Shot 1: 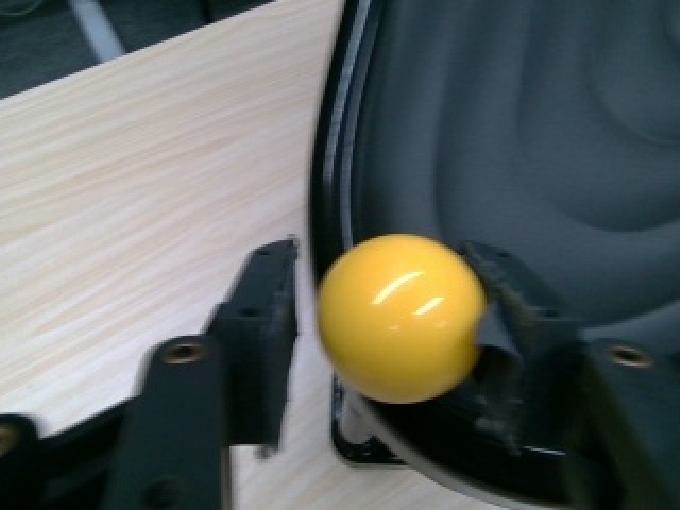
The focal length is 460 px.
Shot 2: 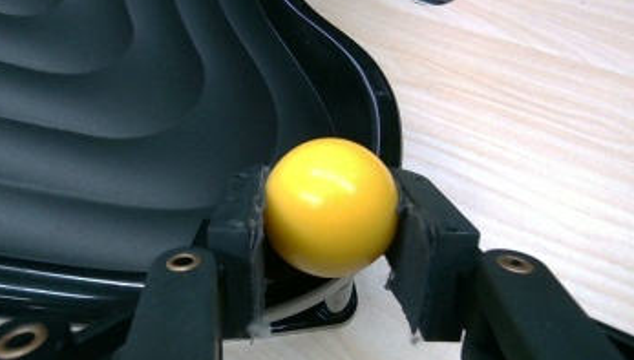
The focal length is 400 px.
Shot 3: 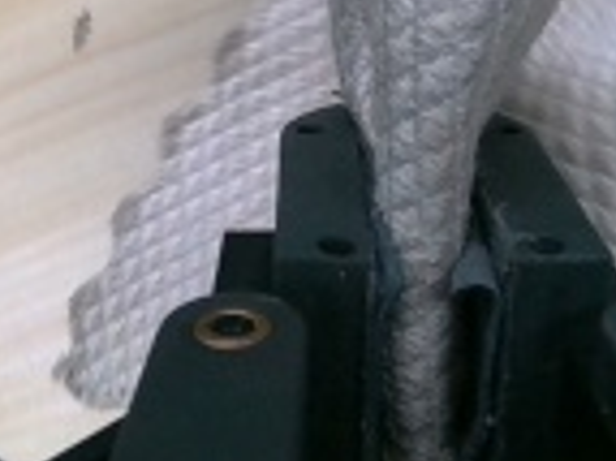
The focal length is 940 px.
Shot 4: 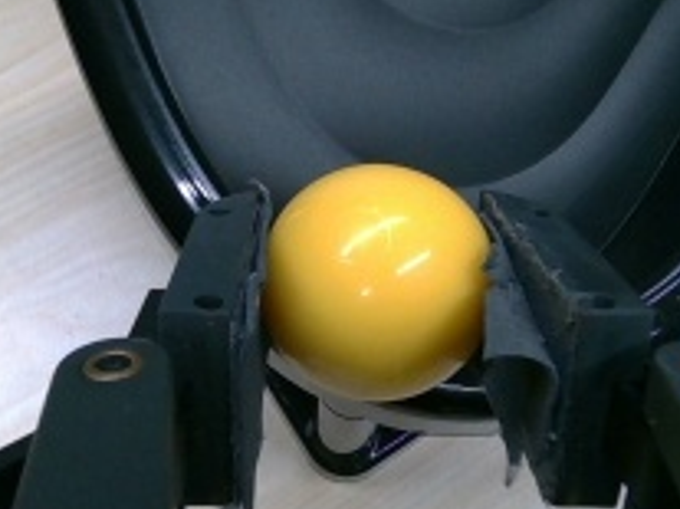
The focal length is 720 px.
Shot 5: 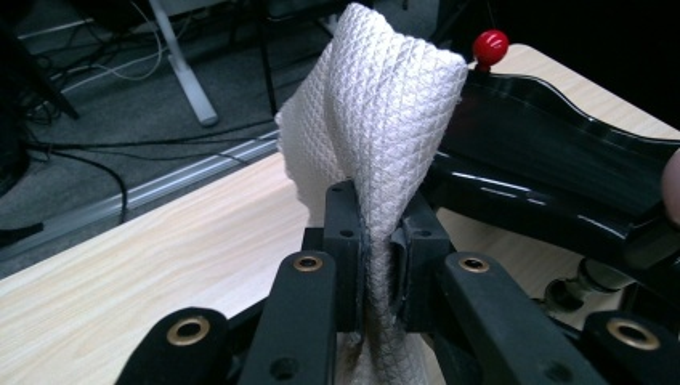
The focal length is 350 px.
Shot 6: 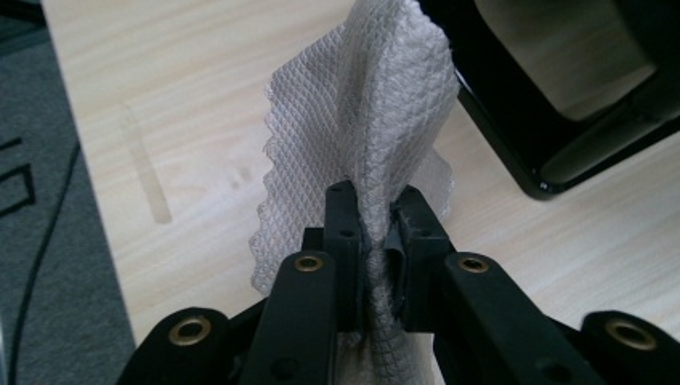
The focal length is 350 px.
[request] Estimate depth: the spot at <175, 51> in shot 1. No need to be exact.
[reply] 33 centimetres.
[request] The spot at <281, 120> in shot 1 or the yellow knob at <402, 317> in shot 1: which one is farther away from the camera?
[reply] The spot at <281, 120> in shot 1.
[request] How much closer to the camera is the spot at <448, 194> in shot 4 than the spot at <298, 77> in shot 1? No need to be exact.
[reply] 22 centimetres.
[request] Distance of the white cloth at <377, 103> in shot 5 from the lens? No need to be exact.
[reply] 9 centimetres.
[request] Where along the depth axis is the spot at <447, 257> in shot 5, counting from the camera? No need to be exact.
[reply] 7 centimetres.
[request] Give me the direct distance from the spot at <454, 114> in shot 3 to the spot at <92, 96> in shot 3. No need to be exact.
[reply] 22 centimetres.
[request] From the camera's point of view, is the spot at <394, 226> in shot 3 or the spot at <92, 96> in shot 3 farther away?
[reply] The spot at <92, 96> in shot 3.
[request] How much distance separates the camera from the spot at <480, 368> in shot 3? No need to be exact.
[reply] 9 centimetres.
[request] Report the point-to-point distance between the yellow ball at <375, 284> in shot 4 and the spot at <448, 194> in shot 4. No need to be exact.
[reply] 2 centimetres.
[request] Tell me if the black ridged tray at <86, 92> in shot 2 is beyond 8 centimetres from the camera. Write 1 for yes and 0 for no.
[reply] 1
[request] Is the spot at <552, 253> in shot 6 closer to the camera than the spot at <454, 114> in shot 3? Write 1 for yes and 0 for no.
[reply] 0
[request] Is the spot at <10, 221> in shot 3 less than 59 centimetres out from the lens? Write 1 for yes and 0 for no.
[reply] 1
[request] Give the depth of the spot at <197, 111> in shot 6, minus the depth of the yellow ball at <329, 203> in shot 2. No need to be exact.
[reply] 13 centimetres.
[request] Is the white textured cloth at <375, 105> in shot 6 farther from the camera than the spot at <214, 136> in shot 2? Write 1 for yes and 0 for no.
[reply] 0
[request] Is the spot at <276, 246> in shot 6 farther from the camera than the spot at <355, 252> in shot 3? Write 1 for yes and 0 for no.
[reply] 1
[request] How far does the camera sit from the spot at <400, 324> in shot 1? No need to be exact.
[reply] 8 centimetres.
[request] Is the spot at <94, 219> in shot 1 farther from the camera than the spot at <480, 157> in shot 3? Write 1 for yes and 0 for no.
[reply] 1
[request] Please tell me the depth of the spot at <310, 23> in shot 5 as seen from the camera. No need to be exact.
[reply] 175 centimetres.
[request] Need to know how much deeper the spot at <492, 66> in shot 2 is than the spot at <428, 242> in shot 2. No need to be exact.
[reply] 20 centimetres.
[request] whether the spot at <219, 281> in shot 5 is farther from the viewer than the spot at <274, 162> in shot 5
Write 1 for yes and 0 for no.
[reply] 0
